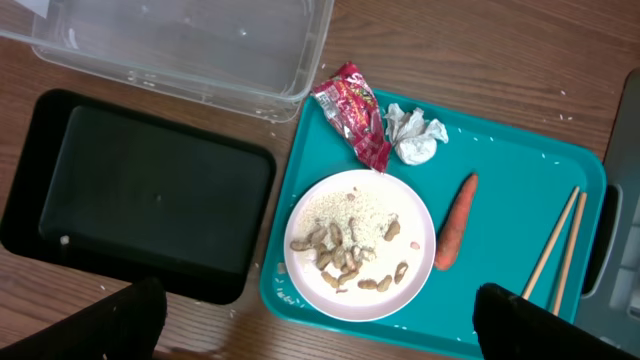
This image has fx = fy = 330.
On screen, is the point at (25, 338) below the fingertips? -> Yes
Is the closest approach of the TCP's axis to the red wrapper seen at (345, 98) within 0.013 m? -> No
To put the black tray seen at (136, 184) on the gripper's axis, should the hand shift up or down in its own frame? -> down
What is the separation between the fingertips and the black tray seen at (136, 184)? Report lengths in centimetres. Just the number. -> 37.5
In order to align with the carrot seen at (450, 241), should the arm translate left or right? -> right
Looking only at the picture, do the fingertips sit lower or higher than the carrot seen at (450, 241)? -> Lower
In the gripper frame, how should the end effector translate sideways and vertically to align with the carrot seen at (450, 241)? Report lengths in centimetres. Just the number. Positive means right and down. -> (15.9, 16.9)
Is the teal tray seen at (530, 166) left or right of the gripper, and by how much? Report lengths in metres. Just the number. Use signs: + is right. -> 0.280
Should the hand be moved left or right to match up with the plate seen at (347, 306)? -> right
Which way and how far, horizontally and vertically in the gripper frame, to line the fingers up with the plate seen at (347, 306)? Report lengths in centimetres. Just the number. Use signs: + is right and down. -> (3.3, 24.7)
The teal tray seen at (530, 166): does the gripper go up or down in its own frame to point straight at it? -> down
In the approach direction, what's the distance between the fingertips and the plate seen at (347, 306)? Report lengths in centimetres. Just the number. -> 22.4
